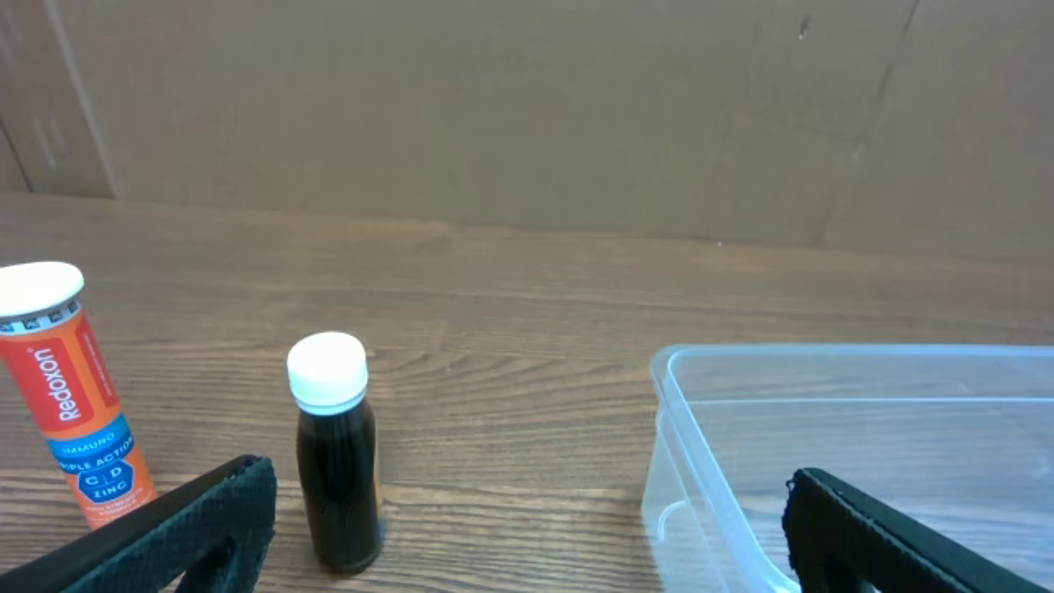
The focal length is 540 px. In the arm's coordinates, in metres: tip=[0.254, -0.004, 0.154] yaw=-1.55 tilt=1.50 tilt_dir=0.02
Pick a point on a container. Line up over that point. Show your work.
Container: at (919, 419)
Going straight down, the gripper lands: below the picture
Offset right in the picture ≈ 0.230 m
Offset up in the picture ≈ 0.158 m
Picture right, in the arm's axes = (cos(yaw), sin(yaw)) = (cos(-1.55), sin(-1.55)) = (0.021, -1.000)
Picture up, in the arm's axes = (-sin(yaw), cos(yaw)) = (1.000, 0.021)
Move = offset right × picture right + offset up × picture up = 0.230 × (0.021, -1.000) + 0.158 × (1.000, 0.021) = (0.163, -0.227) m
New position = tip + move = (0.254, -0.004) + (0.163, -0.227) = (0.417, -0.231) m
Distance to move = √(0.163² + (-0.227)²) = 0.279 m
Lined up before moving (within 0.02 m)? 0.279 ≥ 0.02, so no
